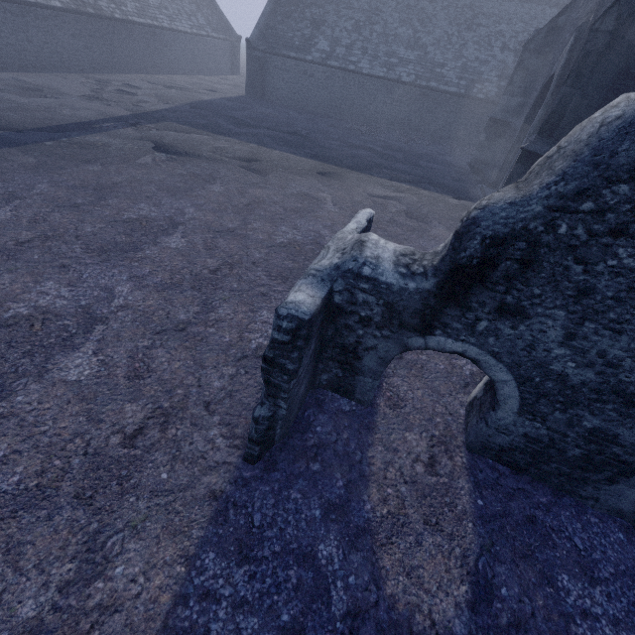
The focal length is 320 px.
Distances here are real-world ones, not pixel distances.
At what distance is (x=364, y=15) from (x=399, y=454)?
28.6m

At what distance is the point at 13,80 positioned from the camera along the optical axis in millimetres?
14922

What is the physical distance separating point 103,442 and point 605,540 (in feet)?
17.7

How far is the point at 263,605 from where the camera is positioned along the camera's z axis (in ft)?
8.33

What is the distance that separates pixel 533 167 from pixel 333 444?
3381mm

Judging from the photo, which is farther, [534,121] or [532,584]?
[534,121]

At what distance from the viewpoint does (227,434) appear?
11.7 feet

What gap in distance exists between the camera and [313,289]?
10.0 feet

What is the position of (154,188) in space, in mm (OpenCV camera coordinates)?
(-4281, -3396, 8328)

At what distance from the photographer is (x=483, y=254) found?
2564 mm

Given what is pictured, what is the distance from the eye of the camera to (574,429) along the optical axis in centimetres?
318

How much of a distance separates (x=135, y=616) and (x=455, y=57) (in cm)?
2831

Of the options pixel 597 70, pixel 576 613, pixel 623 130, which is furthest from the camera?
pixel 597 70

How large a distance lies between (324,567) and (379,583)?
1.62 ft

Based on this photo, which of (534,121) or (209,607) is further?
(534,121)

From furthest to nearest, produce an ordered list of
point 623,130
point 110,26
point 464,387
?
point 110,26 > point 464,387 > point 623,130

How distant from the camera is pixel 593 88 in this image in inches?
308

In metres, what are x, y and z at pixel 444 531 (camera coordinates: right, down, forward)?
(1.28, 2.14, 3.18)

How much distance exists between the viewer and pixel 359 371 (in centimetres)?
387

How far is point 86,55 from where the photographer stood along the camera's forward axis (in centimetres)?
1986

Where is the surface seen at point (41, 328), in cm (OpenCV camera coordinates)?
(-370, 15, 425)

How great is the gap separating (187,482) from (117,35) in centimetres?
2995

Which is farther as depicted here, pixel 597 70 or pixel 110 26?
pixel 110 26
